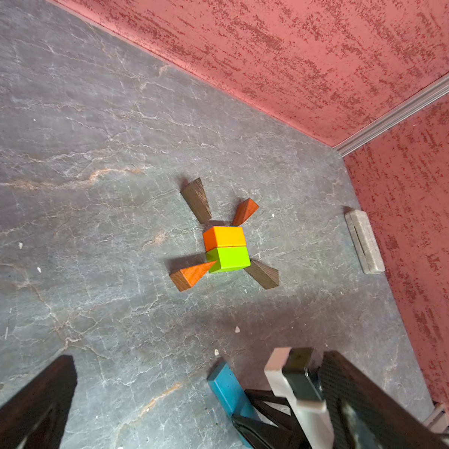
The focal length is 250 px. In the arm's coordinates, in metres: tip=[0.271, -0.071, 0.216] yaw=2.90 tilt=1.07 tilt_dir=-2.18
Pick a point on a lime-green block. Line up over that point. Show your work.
Lime-green block: at (232, 256)
Spot straight below the gripper: (82, 367)
Gap right in the picture ≈ 0.176 m
Gap up in the picture ≈ 0.135 m
Picture right, in the arm's axes = (cos(yaw), sin(yaw)) = (cos(2.90), sin(2.90)) = (-0.971, 0.239)
Picture up, in the arm's axes = (-sin(yaw), cos(yaw)) = (-0.239, -0.971)
Move = gap right × picture right + gap up × picture up = 0.176 × (-0.971, 0.239) + 0.135 × (-0.239, -0.971) = (-0.203, -0.089) m
Goal = tip + move = (0.271, -0.071) + (-0.203, -0.089) = (0.068, -0.160) m
Distance to move = √((-0.203)² + (-0.089)²) = 0.222 m
Already lined up (within 0.02 m)? 0.222 ≥ 0.02, so no
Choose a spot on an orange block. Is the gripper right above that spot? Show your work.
Orange block: at (185, 278)
Spot straight below the gripper: (82, 367)
Gap right in the picture ≈ 0.097 m
Gap up in the picture ≈ 0.092 m
Picture right, in the arm's axes = (cos(yaw), sin(yaw)) = (cos(2.90), sin(2.90)) = (-0.971, 0.239)
Picture up, in the arm's axes = (-sin(yaw), cos(yaw)) = (-0.239, -0.971)
Move = gap right × picture right + gap up × picture up = 0.097 × (-0.971, 0.239) + 0.092 × (-0.239, -0.971) = (-0.116, -0.066) m
Goal = tip + move = (0.271, -0.071) + (-0.116, -0.066) = (0.155, -0.137) m
Distance to move = √((-0.116)² + (-0.066)²) = 0.133 m
Lined up (within 0.02 m)? 0.133 ≥ 0.02, so no
